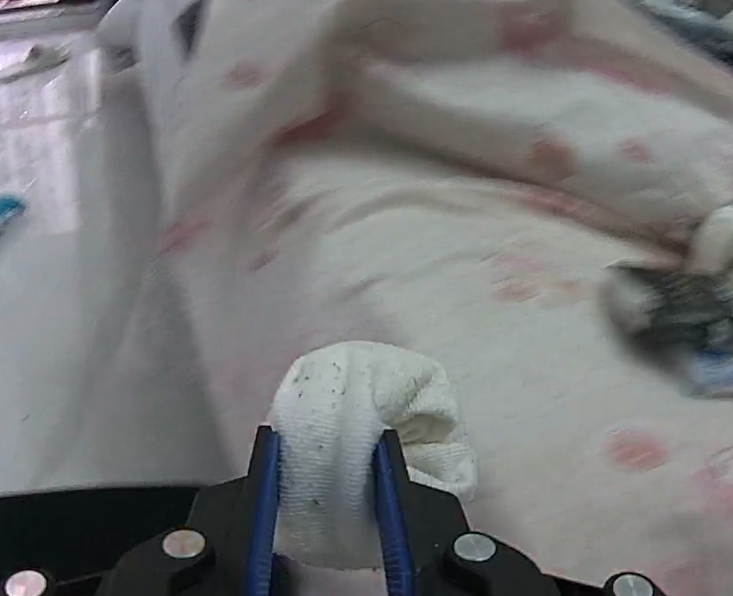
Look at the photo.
What's the camera's distance to pixel [223, 592] in inches? Answer: 2.8
Determine the distance from the dark bin at [46, 542] to the white crumpled cloth wad at [366, 421]. [inches] Answer: 12.1
From where this photo was taken, how far away is pixel [551, 555] in inches? Answer: 6.3
Say the depth of the white crumpled cloth wad at [366, 421]. [inches] Answer: 4.7
If I'm looking through this camera, how far away is the dark bin at [46, 542] in inches? Answer: 11.3
4.1 inches: is pixel [512, 401] farther than that from the camera? True or false? Answer: true
